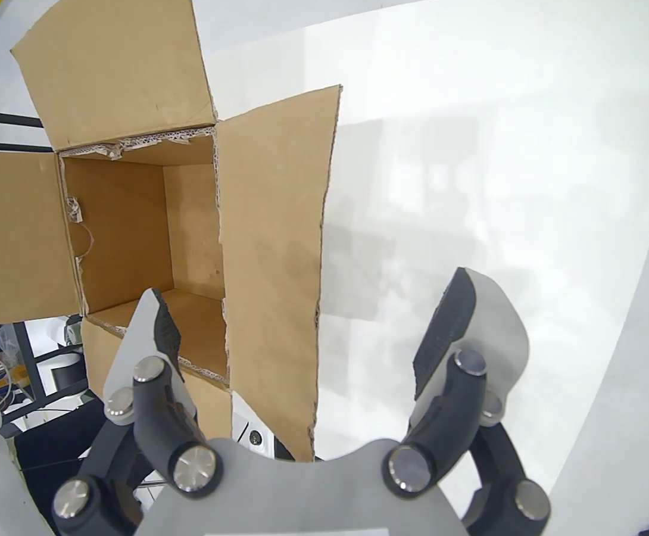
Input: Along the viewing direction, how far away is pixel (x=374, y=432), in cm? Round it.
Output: About 40 cm.
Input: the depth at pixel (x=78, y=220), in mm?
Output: About 374 mm.
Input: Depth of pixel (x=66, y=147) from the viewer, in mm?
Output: About 318 mm.
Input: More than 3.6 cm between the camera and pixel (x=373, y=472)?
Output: Yes.
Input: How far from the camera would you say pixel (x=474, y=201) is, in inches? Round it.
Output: About 11 in.
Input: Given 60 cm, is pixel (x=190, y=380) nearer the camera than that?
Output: Yes.
